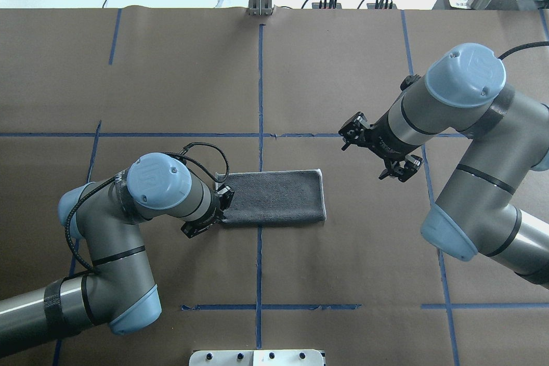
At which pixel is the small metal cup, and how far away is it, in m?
(478, 0), 1.079 m
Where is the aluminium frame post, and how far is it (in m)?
(260, 3), 0.992 m
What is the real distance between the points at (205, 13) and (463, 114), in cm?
81.9
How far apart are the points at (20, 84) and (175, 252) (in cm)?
61.3
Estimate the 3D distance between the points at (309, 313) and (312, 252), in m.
0.126
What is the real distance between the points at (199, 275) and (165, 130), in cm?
36.3
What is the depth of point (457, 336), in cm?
73.8
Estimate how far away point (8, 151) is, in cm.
87.1
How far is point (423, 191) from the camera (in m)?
0.849
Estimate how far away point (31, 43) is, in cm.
98.5
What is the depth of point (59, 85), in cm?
94.1
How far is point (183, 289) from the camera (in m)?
0.766
